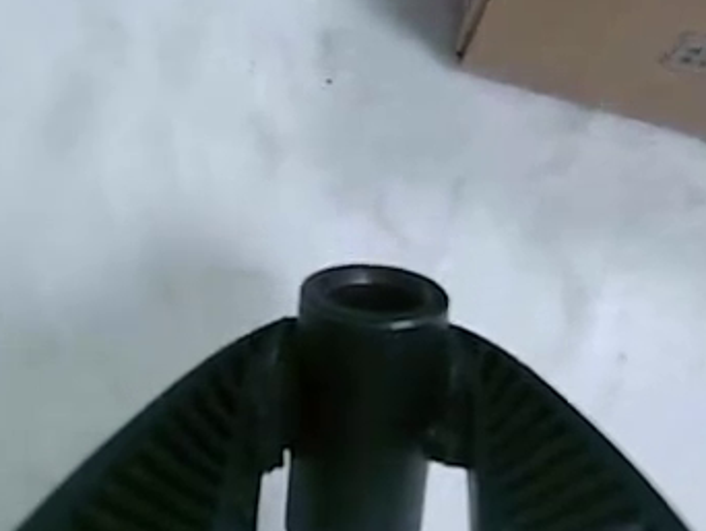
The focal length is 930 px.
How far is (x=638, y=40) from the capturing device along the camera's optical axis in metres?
0.151

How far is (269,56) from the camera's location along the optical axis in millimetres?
175

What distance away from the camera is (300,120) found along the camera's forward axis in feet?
0.564

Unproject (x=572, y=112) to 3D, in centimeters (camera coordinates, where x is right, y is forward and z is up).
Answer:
(4.2, 17.6, 3.0)

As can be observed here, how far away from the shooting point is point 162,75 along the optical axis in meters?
0.172

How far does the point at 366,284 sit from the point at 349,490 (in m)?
0.027

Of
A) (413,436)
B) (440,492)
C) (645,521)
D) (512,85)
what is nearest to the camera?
(645,521)

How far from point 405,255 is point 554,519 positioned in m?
0.080

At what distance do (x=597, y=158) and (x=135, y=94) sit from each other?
0.284 feet

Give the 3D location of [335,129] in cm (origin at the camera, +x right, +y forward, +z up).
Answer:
(-0.3, 17.2, 2.5)

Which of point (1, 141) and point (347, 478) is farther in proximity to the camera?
point (1, 141)

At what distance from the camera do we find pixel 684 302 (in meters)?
0.168

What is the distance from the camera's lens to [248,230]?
0.165 m

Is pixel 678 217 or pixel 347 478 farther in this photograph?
pixel 678 217

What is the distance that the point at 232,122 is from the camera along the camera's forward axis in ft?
0.559

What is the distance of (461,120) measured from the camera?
0.175 metres

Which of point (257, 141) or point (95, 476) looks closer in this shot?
point (95, 476)

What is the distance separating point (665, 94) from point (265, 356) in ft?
0.301

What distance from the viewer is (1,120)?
0.167 meters

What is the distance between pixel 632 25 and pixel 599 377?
0.199 ft

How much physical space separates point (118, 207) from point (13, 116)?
25mm

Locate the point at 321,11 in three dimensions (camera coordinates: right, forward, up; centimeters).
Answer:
(-0.6, 17.8, 4.9)

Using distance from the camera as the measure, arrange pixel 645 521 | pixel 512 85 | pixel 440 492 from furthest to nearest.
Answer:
pixel 512 85, pixel 440 492, pixel 645 521
